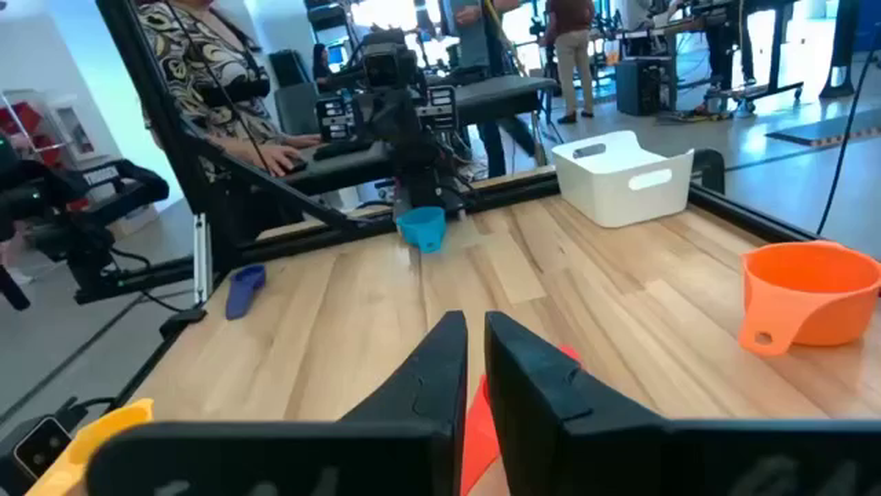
Q: how far till the fingertips are even with the orange cup seen at <812, 281>
Roughly is fine. Say it as you would aloud.
A: Two hundred forty-three millimetres
Q: Please say if the orange cup seen at <812, 281> is on the left or right of the tool.
A: Right
